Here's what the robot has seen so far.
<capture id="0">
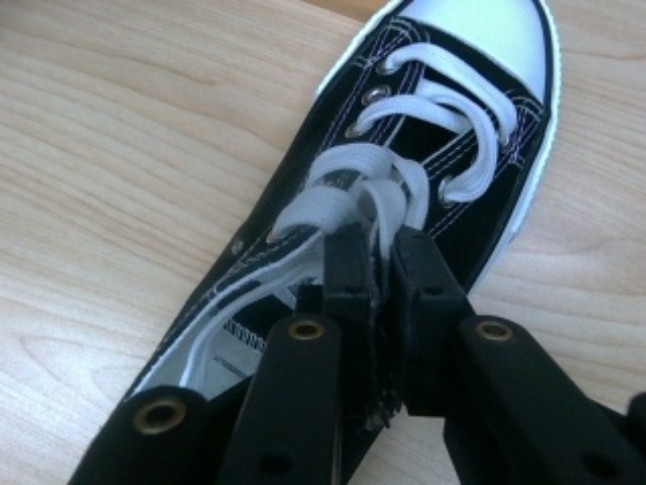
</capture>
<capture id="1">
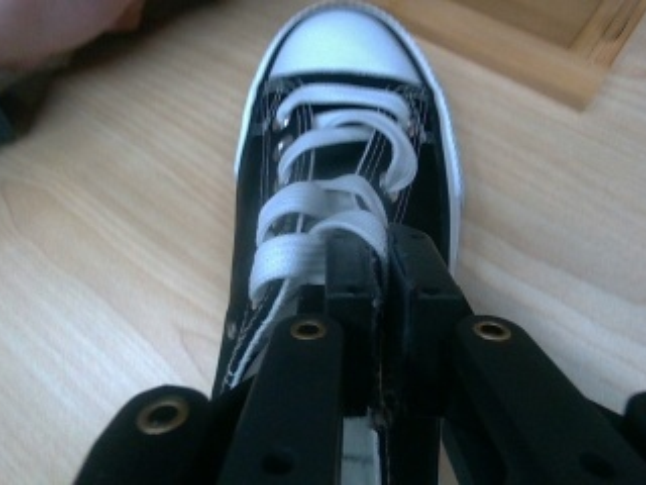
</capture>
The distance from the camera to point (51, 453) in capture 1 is 17.4 cm.
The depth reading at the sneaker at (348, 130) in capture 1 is 15.6 cm.
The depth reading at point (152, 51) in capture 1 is 24.4 cm.
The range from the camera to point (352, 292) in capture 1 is 8.1 cm.
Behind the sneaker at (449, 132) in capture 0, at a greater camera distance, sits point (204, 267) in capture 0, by 3.9 cm.
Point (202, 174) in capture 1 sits 21.2 cm from the camera.
